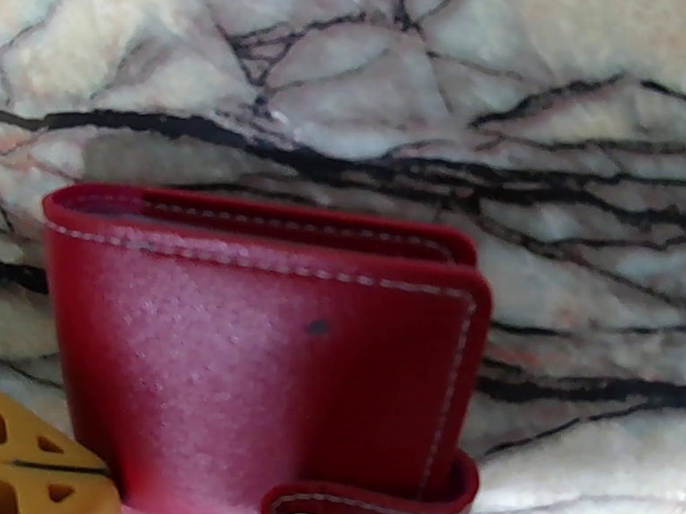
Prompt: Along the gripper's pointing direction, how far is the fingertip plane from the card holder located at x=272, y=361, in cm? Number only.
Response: 1.0

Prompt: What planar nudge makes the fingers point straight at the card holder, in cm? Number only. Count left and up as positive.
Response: +0.3, +2.3

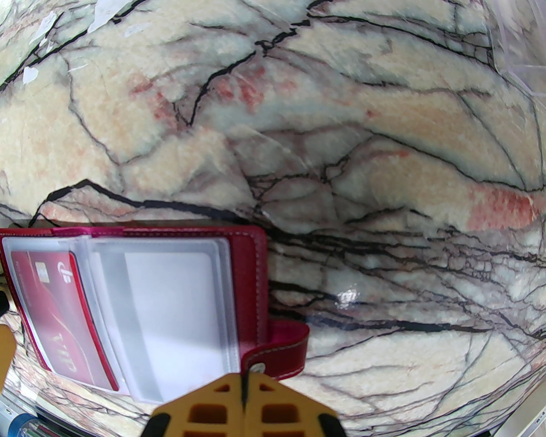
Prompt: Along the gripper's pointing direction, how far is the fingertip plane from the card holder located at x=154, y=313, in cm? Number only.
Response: 2.4

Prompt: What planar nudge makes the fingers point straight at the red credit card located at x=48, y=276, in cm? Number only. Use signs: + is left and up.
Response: +10.1, +0.7

